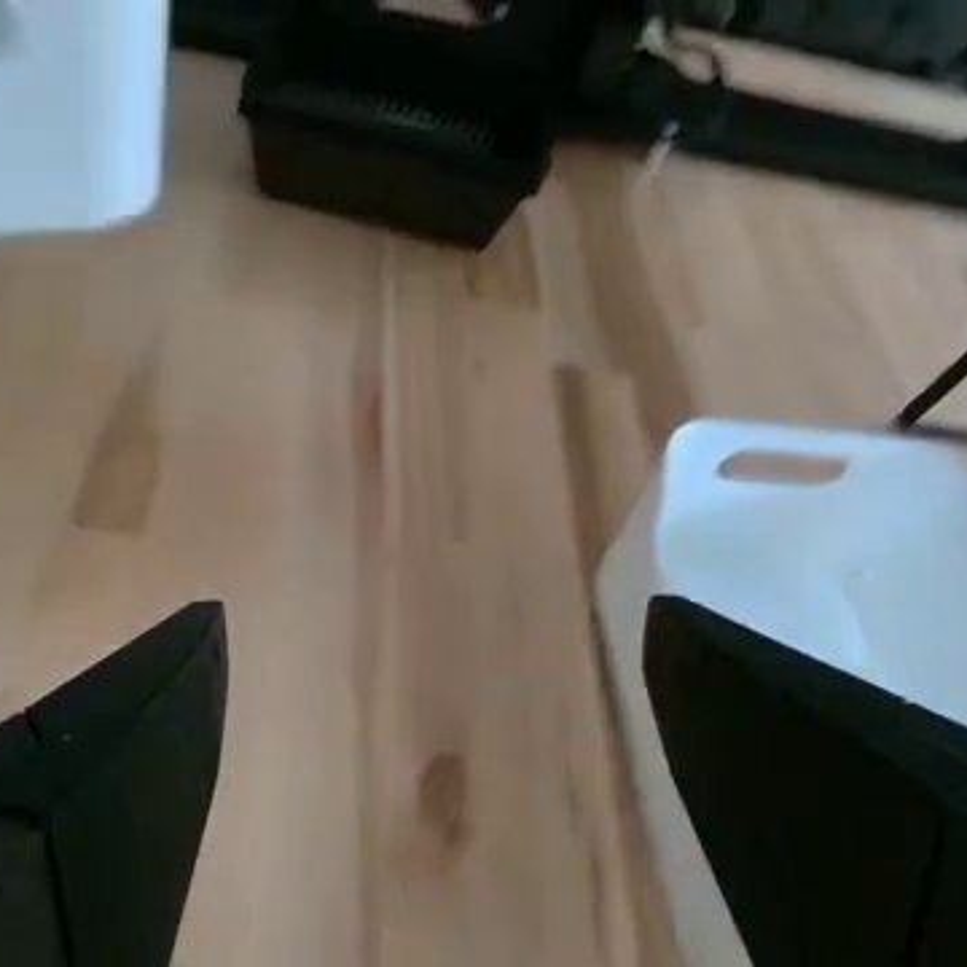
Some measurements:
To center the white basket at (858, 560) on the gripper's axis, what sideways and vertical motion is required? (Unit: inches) Right by 8.0 inches / down by 4.3 inches.
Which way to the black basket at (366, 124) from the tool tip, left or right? Left.
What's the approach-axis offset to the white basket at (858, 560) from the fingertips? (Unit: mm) 254 millimetres.
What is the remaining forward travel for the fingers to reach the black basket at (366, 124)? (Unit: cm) 36.7 centimetres.
